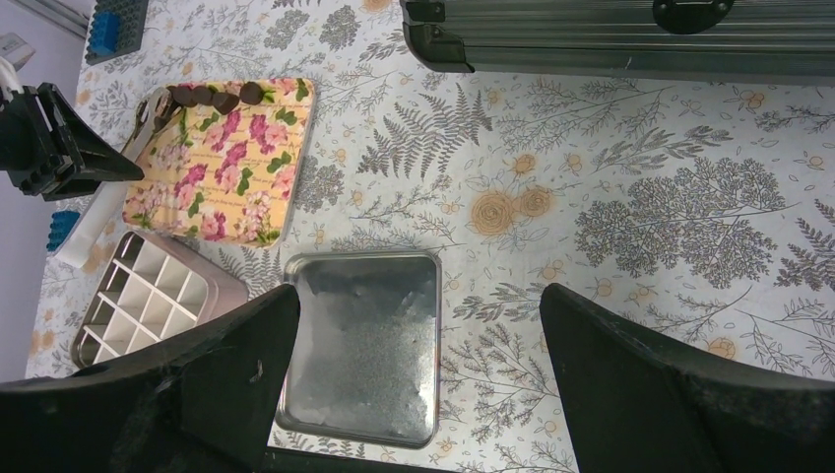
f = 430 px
the silver metal tin at (x=360, y=383) lateral side:
left
distance camera to the silver metal tin at (x=360, y=383):
429mm
